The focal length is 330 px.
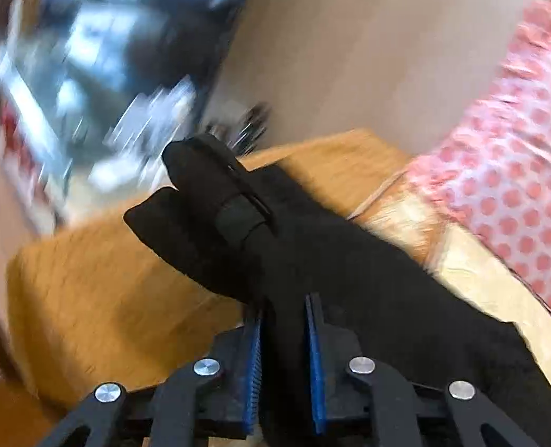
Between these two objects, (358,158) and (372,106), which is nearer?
(358,158)

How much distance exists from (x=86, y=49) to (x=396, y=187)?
39.31 inches

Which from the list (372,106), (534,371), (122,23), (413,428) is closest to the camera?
(413,428)

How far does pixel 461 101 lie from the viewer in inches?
19.86

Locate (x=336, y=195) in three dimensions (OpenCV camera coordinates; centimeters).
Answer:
(6.7, -3.1, 35.3)

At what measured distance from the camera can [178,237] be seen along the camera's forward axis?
0.463ft

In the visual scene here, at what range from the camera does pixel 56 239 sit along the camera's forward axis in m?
0.172

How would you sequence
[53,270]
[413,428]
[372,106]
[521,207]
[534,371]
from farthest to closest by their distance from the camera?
1. [372,106]
2. [521,207]
3. [534,371]
4. [53,270]
5. [413,428]

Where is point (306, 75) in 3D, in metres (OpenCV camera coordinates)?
(0.066, -0.329, 0.666)

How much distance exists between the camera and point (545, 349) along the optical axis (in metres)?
0.303

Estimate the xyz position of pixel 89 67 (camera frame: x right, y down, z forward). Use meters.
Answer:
(-0.592, -0.490, 0.821)

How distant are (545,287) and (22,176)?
3.737ft

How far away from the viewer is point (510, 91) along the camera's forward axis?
42.4 cm

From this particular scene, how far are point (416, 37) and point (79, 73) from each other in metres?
0.969

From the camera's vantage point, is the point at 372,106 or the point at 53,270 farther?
the point at 372,106

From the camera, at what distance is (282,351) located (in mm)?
105

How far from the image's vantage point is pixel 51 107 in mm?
790

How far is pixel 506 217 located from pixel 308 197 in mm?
353

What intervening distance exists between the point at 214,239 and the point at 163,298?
69 millimetres

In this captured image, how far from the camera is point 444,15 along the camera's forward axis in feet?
1.511

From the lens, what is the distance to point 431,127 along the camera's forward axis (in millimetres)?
557

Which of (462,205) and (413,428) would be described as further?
(462,205)

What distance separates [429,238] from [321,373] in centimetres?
34.7
